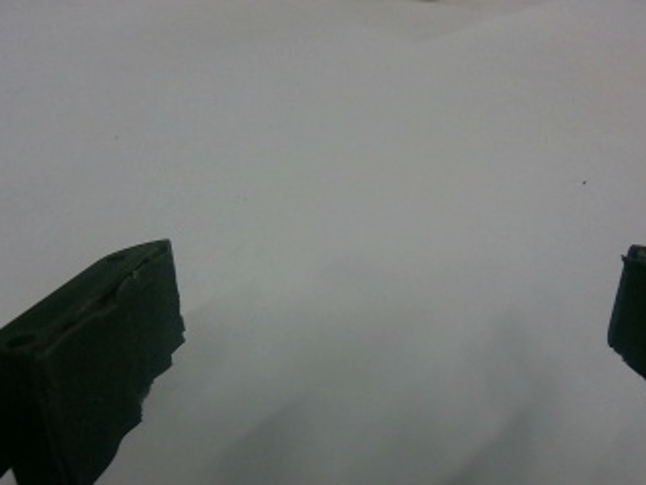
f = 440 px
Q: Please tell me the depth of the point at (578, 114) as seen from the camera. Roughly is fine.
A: Looks like 9 in.
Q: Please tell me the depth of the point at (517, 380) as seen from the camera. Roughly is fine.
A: Looks like 5 in.
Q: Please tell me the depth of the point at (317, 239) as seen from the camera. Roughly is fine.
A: Looks like 7 in.
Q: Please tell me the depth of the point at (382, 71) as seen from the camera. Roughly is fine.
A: Looks like 10 in.
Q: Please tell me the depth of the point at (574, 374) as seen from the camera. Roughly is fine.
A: Looks like 5 in.
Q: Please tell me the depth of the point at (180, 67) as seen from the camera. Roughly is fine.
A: Looks like 10 in.
